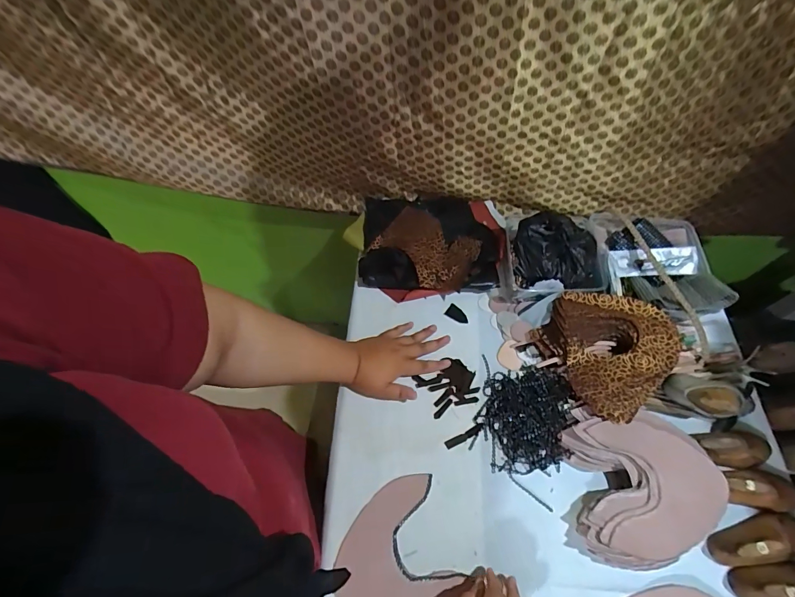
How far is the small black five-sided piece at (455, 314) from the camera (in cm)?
67.0
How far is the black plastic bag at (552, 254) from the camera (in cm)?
64.7
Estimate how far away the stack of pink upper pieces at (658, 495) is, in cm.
51.9
